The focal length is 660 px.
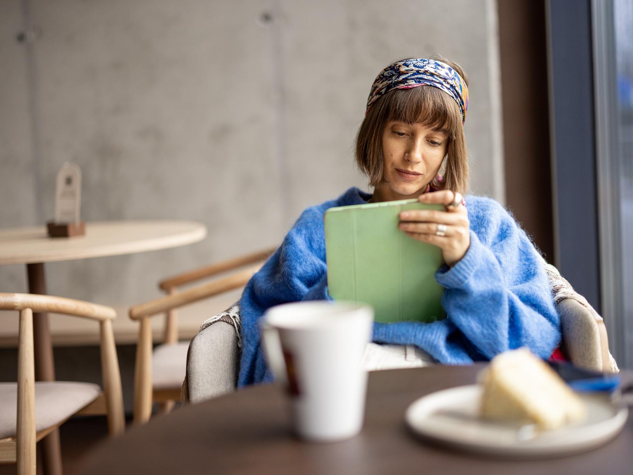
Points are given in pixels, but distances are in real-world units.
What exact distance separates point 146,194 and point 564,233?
2165mm

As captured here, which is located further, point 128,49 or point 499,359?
point 128,49

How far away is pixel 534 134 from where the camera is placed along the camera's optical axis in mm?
3035

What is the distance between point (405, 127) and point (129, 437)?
108cm

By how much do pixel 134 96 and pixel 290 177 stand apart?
96cm

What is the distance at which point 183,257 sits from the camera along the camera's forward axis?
12.0 ft

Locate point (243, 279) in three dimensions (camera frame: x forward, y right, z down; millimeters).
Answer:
(2044, -226, 130)

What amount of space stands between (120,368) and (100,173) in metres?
1.07

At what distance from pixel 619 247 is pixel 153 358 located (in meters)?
1.77

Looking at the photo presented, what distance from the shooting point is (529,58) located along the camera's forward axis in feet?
9.88

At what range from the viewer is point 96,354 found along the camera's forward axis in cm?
345

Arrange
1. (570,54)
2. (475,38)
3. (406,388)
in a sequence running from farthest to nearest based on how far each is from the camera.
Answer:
1. (475,38)
2. (570,54)
3. (406,388)

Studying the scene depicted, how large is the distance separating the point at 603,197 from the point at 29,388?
2.14 m

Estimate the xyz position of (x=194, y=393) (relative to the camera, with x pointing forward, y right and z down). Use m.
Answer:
(1.29, -0.24, 0.30)

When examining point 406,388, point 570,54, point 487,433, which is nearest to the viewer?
point 487,433

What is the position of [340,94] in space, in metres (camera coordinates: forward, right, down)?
(3.48, 0.13, -0.75)

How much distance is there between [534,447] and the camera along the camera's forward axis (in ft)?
1.87

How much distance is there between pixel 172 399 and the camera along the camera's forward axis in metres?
2.19

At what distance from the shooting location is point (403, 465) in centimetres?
58

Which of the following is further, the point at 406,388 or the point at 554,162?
the point at 554,162

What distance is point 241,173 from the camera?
3567 mm

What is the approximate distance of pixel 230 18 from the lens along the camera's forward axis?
3.49 meters
